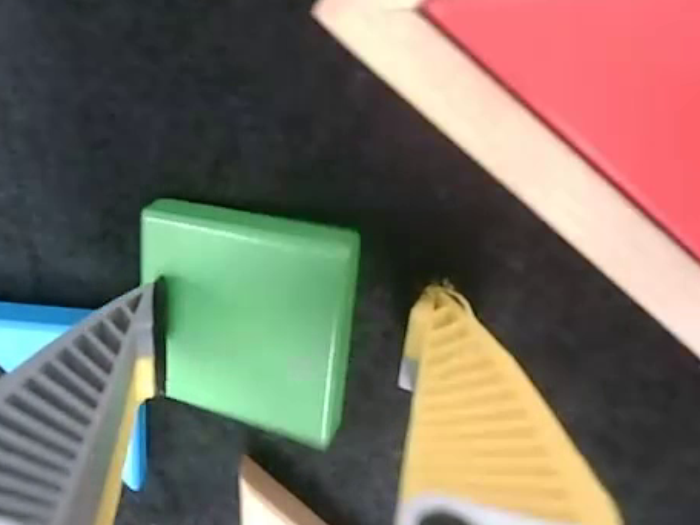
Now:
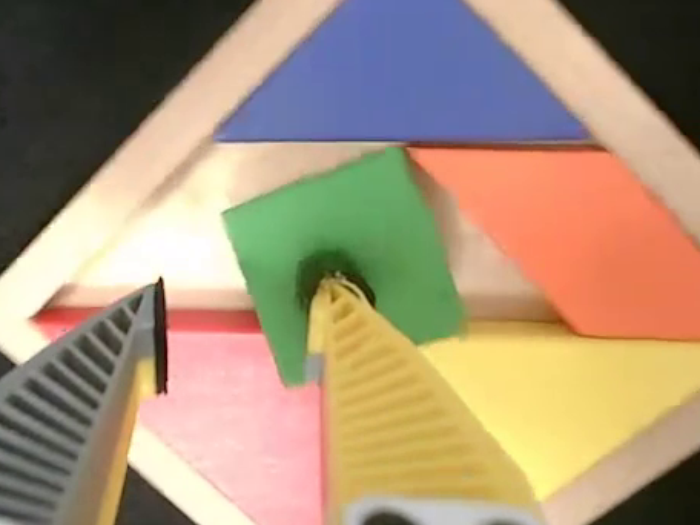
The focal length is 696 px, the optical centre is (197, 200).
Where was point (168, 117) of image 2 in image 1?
out of view
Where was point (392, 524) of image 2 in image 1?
on the gripper
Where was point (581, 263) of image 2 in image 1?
out of view
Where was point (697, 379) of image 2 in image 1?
out of view
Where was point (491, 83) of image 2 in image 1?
out of view
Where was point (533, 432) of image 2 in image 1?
out of view
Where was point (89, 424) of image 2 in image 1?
on the gripper
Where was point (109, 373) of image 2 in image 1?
on the gripper
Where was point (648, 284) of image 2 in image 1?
out of view
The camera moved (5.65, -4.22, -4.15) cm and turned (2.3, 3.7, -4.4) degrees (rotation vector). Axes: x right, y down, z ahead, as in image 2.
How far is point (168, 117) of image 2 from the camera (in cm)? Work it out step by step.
In image 1: out of view, so can't triangulate
Depth by eye: about 12.3 cm
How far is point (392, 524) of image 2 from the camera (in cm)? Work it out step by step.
In image 1: it moves with the camera, so can't triangulate
Depth by eye: about 7.4 cm
